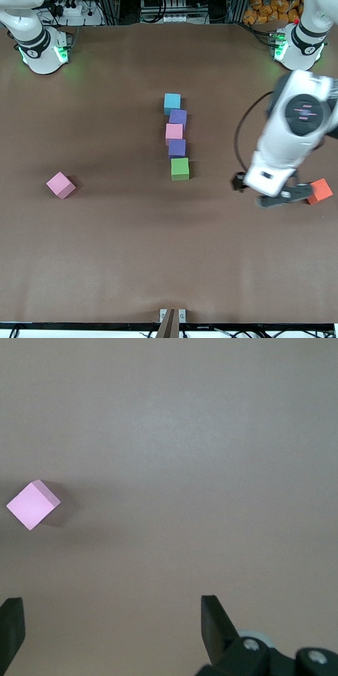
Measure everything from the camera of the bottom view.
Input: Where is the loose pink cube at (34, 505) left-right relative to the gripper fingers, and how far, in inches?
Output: 6.1 in left.
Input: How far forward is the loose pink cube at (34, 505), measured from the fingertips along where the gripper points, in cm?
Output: That'd be 35.7 cm.
